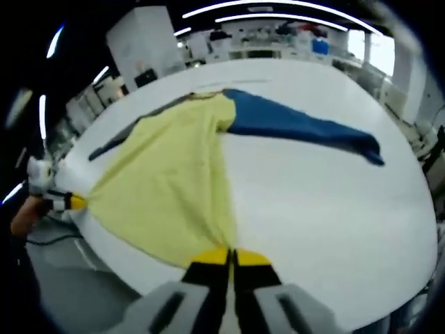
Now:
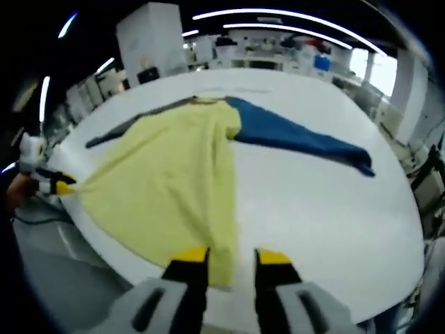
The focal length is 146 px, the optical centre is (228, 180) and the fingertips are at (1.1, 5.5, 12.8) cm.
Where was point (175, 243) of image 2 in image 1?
[179, 242]
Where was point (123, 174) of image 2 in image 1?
[127, 180]
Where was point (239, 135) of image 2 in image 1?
[234, 127]
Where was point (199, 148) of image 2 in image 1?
[197, 143]
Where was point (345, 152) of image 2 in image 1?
[351, 139]
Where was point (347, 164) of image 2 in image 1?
[353, 152]
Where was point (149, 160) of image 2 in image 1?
[151, 161]
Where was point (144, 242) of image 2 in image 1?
[151, 242]
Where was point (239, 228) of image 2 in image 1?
[237, 223]
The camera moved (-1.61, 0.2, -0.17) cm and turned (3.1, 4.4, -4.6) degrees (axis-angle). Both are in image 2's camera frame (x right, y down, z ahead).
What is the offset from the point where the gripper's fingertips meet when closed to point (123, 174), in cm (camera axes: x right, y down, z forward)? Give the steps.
Same point in image 1: (127, 180)
Lens distortion: too large to triangulate
Depth ≈ 21.8 cm
Right of the camera ≈ -19.3 cm
Down from the camera ≈ -1.1 cm
From the fingertips = (right, down, depth) - fingertips = (-19.3, -1.1, 21.8) - (1.1, 5.5, 12.8) = (-20.4, -6.6, 9.0) cm
Between the fingers? no
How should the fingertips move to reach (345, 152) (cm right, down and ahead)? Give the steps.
Same point in image 1: (351, 139)
Lens distortion: too large to triangulate
Depth ≈ 19.2 cm
Right of the camera ≈ 20.5 cm
Down from the camera ≈ -4.9 cm
From the fingertips = (right, down, depth) - fingertips = (20.5, -4.9, 19.2) - (1.1, 5.5, 12.8) = (19.4, -10.4, 6.4) cm
Between the fingers? no
